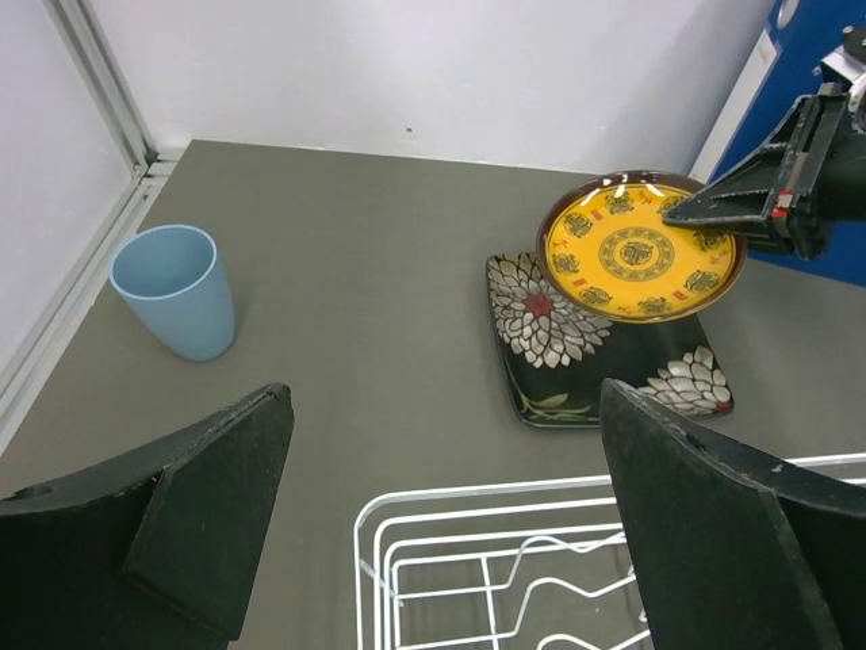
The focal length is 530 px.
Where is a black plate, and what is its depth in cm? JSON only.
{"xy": [560, 348], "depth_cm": 49.1}
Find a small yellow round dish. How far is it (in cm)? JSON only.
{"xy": [629, 267], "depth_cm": 40.9}
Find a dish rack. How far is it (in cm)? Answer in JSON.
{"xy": [506, 565], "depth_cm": 38.2}
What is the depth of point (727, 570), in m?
0.081
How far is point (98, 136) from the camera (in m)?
0.601
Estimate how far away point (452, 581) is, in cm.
37.3
